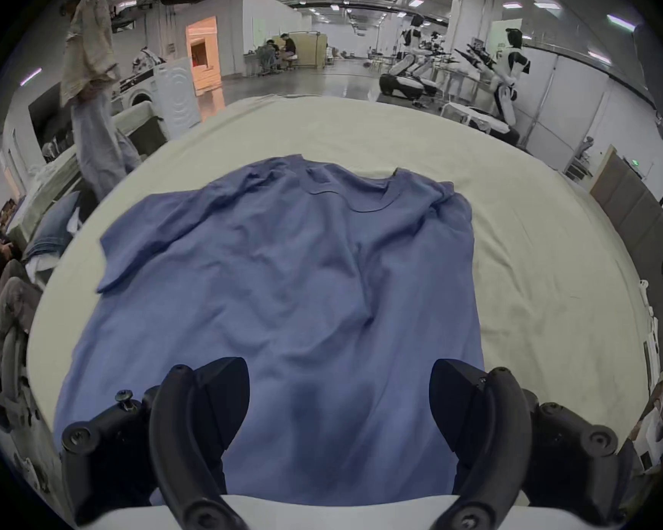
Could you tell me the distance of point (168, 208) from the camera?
0.242 meters

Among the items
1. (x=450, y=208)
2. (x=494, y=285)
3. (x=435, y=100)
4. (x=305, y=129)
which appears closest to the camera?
(x=494, y=285)

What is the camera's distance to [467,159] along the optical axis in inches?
16.32

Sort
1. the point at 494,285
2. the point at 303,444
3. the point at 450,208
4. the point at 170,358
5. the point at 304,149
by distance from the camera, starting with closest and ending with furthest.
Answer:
1. the point at 303,444
2. the point at 170,358
3. the point at 494,285
4. the point at 450,208
5. the point at 304,149

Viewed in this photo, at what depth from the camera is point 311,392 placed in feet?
0.456

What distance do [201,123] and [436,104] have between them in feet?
13.261

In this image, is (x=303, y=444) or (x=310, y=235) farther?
(x=310, y=235)

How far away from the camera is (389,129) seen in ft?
1.541

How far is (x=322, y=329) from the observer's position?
0.165 meters

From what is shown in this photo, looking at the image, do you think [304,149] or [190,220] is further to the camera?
[304,149]

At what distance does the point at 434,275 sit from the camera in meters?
0.196

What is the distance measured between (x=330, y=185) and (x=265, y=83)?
5.320 metres

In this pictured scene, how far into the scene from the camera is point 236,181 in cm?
25.8

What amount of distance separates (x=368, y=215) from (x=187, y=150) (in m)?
0.469

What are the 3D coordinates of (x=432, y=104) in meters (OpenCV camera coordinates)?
(1.703, -2.750, 2.764)

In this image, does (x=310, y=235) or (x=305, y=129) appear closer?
(x=310, y=235)

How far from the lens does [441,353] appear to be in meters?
0.155

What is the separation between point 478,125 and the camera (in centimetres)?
98.4

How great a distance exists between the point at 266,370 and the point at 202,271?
0.401 ft

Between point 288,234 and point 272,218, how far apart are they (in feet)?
0.108

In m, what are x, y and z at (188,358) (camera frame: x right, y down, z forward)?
(-0.124, 0.081, 0.150)

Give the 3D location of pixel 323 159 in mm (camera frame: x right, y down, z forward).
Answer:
(-15, -181, 344)

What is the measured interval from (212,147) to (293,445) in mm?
530
